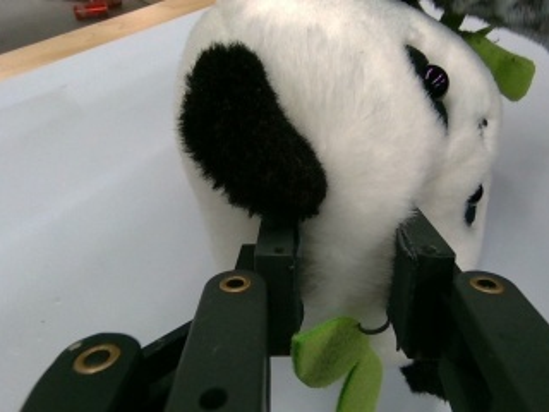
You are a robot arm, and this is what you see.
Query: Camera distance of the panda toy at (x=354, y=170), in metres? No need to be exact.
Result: 0.11 m
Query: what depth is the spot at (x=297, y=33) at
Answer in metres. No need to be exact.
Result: 0.11 m
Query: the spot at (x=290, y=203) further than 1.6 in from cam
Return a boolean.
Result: true
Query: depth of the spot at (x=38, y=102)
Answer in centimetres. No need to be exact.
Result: 28 cm
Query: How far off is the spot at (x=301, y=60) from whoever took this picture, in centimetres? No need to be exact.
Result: 11 cm
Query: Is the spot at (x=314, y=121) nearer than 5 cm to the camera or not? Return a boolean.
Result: false
